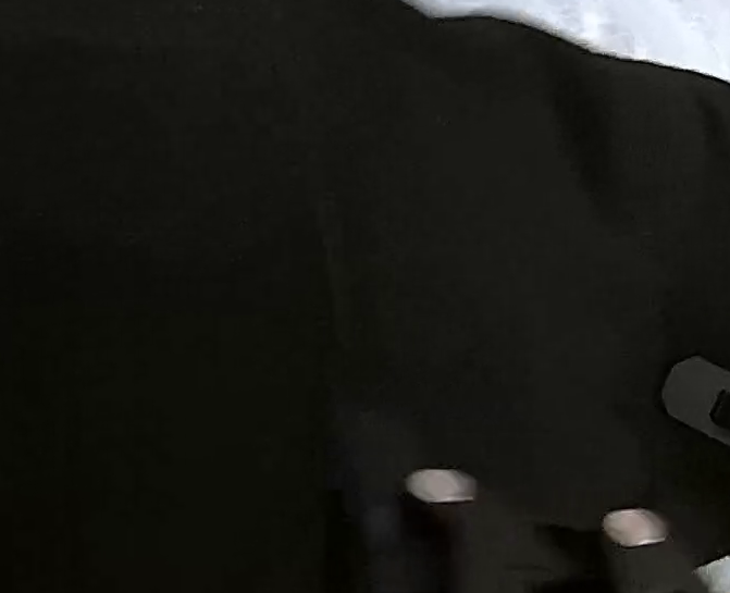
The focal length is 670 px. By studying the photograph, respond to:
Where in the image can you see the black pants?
[242,156]

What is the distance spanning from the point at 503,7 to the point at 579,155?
0.412ft

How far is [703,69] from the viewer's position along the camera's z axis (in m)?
0.509

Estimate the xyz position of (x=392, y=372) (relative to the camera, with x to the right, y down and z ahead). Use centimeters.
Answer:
(0.7, 1.8, 16.3)

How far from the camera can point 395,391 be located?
6.34 inches

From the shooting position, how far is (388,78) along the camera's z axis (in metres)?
0.198

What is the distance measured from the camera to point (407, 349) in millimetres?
167

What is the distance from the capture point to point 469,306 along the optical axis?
0.596ft

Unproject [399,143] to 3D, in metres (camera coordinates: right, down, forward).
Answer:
(0.011, -0.044, 0.191)

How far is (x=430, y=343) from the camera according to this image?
171 millimetres

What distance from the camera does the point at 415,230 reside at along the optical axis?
0.597ft

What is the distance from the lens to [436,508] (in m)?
0.087
